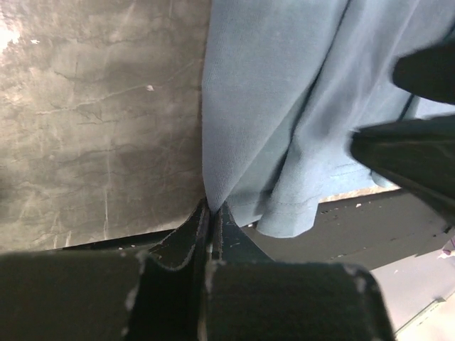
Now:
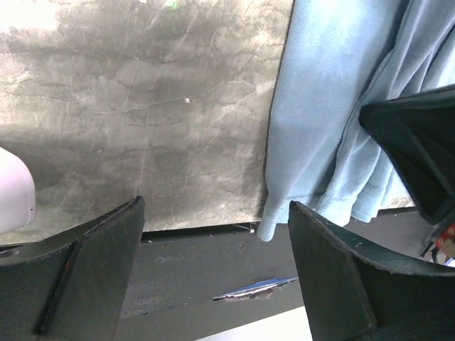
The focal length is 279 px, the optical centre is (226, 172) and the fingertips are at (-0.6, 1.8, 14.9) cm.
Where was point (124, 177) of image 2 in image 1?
[88, 183]
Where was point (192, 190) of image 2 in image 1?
[173, 188]
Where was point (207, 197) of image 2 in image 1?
[192, 194]
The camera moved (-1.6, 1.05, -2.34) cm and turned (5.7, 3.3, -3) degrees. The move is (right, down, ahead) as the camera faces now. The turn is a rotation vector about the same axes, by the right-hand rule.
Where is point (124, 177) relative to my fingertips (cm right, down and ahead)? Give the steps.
Match in image 1: (88, 183)
Lens distortion: small
Corrected for the turn = (88, 183) rotated by (-5.7, -3.3, 3) degrees = (65, 204)
Shift in x = 65 - 124 = -59 px
Pixels from centre = 65 - 226 = -161 px
Depth = (focal length * move right - pixels from centre * move ahead) / shift = (279 * (-1.6) - (-161) * (-2.34)) / (-59) = (-446.4 - 376.74) / (-59) = -823.14 / (-59) = 14.0 cm
Right of the camera = (x - centre x) * depth / focal length = (124 - 226) * 14.0 / 279 = -5.1 cm
Down from the camera = (y - centre y) * depth / focal length = (177 - 172) * 14.0 / 279 = 0.3 cm
From the fingertips = (right, down, depth) - fingertips = (-5.1, 0.3, 14.0) - (-0.6, 1.8, 14.9) = (-4.5, -1.5, -0.9) cm
Between the fingers? maybe
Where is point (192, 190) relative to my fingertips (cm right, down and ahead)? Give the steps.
Match in image 1: (173, 188)
Lens distortion: small
Corrected for the turn = (173, 188) rotated by (-5.7, -3.3, 3) degrees = (154, 213)
Shift in x = 154 - 192 = -38 px
Pixels from centre = 154 - 226 = -72 px
Depth = (focal length * move right - pixels from centre * move ahead) / shift = (279 * (-1.6) - (-72) * (-2.34)) / (-38) = (-446.4 - 168.48) / (-38) = -614.88 / (-38) = 16.2 cm
Right of the camera = (x - centre x) * depth / focal length = (192 - 226) * 16.2 / 279 = -2.0 cm
Down from the camera = (y - centre y) * depth / focal length = (190 - 172) * 16.2 / 279 = 1.0 cm
From the fingertips = (right, down, depth) - fingertips = (-2.0, 1.0, 16.2) - (-0.6, 1.8, 14.9) = (-1.4, -0.8, 1.3) cm
Between the fingers? maybe
